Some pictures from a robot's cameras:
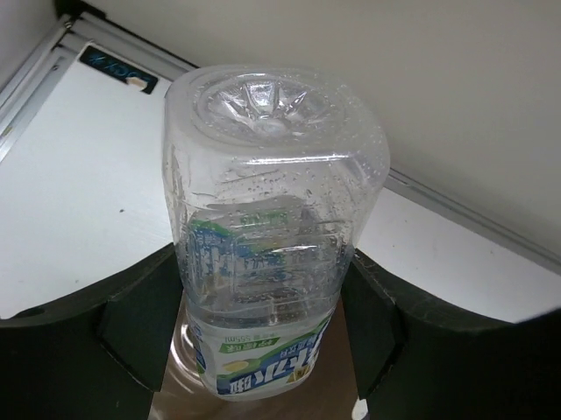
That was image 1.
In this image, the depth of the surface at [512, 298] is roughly 62.7 centimetres.
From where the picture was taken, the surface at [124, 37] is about 53.5 centimetres away.
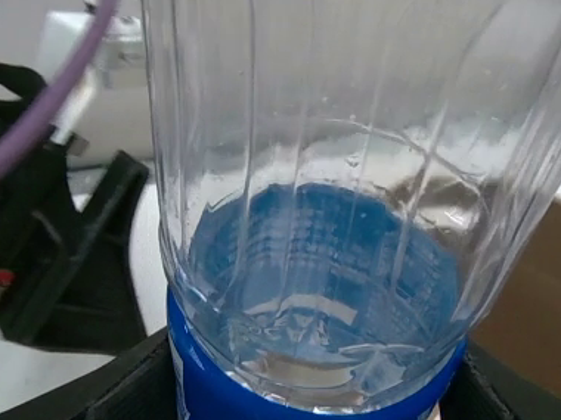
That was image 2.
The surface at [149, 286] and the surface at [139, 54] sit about 32.8 centimetres from each other.
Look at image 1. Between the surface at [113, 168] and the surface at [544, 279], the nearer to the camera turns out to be the surface at [113, 168].
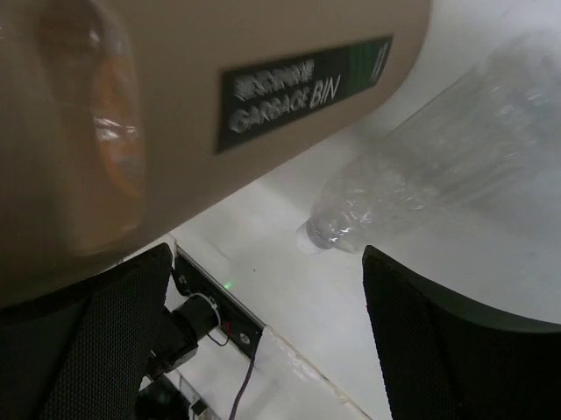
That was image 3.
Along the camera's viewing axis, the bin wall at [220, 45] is 9.0 centimetres out.
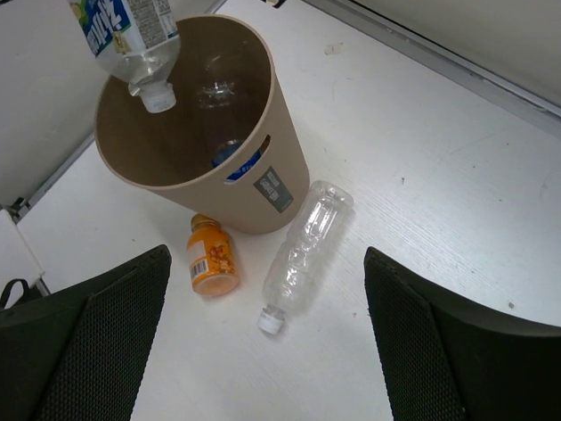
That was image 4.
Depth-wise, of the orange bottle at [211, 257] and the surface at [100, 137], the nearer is the surface at [100, 137].
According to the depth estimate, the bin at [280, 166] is 38.2 centimetres from the camera.
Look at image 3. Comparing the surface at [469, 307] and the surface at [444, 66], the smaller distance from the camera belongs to the surface at [469, 307].
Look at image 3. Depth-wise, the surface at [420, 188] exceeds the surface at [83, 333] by 17.4 centimetres.
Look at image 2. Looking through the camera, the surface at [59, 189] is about 27.0 centimetres away.
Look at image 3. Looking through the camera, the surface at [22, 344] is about 6.5 centimetres away.
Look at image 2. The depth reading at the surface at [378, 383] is 10.0 centimetres.
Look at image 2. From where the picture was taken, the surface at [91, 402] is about 9.3 centimetres away.
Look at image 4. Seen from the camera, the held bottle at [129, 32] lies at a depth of 27.4 centimetres.
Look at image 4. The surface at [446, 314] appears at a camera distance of 7.9 centimetres.
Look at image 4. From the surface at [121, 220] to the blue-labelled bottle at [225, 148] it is 27.1 centimetres.
